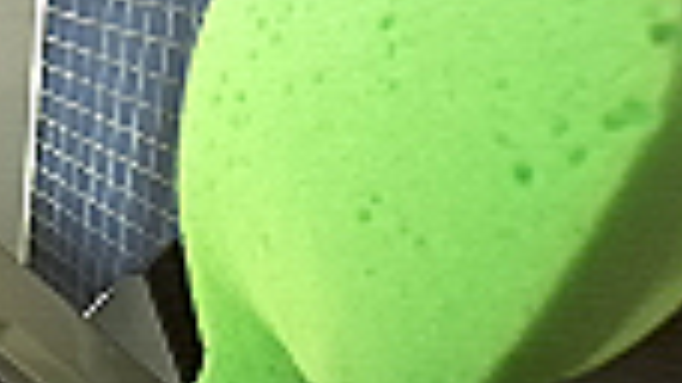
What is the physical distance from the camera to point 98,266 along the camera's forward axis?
929mm

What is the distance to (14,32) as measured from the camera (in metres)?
0.92

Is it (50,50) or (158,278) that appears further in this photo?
(50,50)

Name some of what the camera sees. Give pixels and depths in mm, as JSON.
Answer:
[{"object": "blue mosaic floor", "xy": [110, 110], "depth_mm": 852}]

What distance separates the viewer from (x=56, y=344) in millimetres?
207

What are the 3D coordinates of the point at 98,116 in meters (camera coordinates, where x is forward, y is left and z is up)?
(0.872, 0.425, 0.131)

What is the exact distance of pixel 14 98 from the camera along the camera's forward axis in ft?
3.13

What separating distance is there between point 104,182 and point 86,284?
218 millimetres

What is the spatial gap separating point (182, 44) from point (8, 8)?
17.08 inches

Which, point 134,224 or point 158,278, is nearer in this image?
point 158,278

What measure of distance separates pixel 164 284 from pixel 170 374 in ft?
0.24

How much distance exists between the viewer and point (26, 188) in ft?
3.41

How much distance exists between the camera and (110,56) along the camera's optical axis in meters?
0.83

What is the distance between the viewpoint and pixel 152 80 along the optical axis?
30.72 inches

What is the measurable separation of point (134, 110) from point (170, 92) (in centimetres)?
9.8

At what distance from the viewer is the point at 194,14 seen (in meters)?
0.71

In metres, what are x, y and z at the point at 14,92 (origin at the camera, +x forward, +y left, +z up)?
(0.951, 0.636, 0.193)
